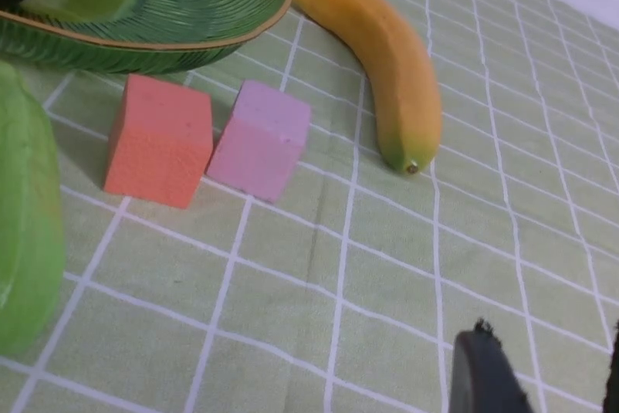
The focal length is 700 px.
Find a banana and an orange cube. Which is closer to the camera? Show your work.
Banana: pixel (337, 1), depth ≈ 44.8 cm
Orange cube: pixel (162, 127), depth ≈ 26.7 cm
Depths: 26.7 < 44.8
Closer to the camera: orange cube
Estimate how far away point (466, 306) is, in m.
0.318
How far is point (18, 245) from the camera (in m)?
0.195
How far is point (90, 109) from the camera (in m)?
0.313
